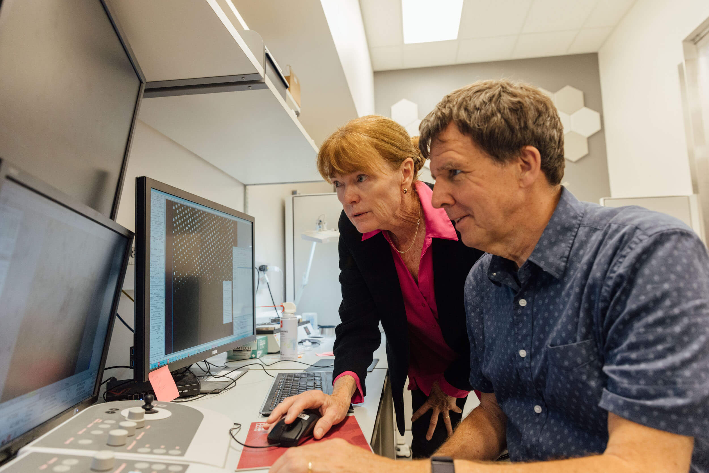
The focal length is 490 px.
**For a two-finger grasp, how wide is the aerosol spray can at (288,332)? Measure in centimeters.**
I'd say 5.3 centimeters.

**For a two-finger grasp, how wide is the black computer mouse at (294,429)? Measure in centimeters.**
I'd say 5.2 centimeters.

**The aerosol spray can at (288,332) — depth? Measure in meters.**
About 1.577 meters from the camera.

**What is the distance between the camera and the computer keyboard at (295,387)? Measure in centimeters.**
115.7 centimeters from the camera.

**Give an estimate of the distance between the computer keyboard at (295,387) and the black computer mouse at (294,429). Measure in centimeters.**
I get 29.4 centimeters.

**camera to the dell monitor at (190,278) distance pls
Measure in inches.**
I'd estimate 45.1 inches.

